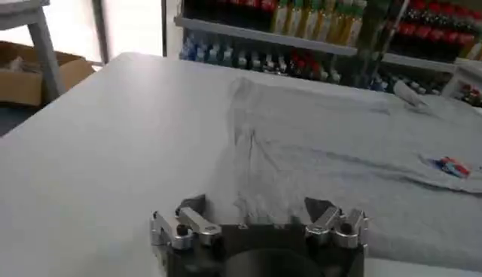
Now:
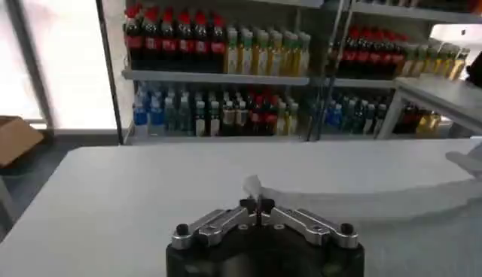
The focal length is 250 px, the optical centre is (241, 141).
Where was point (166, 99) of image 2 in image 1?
[211, 51]
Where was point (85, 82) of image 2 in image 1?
[140, 31]
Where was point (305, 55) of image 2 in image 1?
[357, 23]
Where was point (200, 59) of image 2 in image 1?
[249, 15]
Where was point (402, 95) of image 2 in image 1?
[460, 79]
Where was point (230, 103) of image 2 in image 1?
[272, 64]
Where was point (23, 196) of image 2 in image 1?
hidden
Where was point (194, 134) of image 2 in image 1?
hidden
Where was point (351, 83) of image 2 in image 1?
[403, 61]
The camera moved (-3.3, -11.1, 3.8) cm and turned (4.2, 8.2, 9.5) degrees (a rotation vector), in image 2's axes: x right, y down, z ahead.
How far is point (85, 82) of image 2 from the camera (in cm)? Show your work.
Same point in image 1: (140, 31)
Lens distortion: small
With the camera's turn undone = (140, 31) rotated by (-4.2, -8.2, -9.5) degrees = (83, 67)
Disparity in y = 67 - 82 = -15 px
Pixels from centre = 67 - 141 = -74 px
Depth = (focal length * move down - pixels from centre * move ahead) / disparity = (250 * (-11.1) - (-74) * 3.8) / (-15) = (-2775 - (-281.2)) / (-15) = -2493.8 / (-15) = 166.3 cm
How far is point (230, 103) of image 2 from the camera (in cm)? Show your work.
Same point in image 1: (272, 64)
Lens distortion: small
With the camera's turn undone = (272, 64) rotated by (-4.2, -8.2, -9.5) degrees = (225, 83)
Disparity in y = 83 - 103 = -20 px
Pixels from centre = 83 - 141 = -58 px
Depth = (focal length * move down - pixels from centre * move ahead) / disparity = (250 * (-11.1) - (-58) * 3.8) / (-20) = (-2775 - (-220.4)) / (-20) = -2554.6 / (-20) = 127.7 cm
